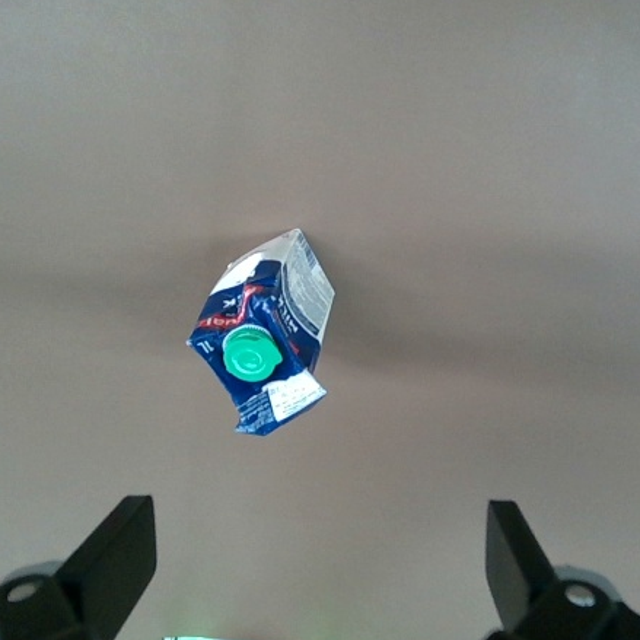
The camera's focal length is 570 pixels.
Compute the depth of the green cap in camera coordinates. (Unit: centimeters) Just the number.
34.1
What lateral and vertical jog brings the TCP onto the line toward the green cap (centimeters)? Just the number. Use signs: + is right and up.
(-5.5, 1.2)
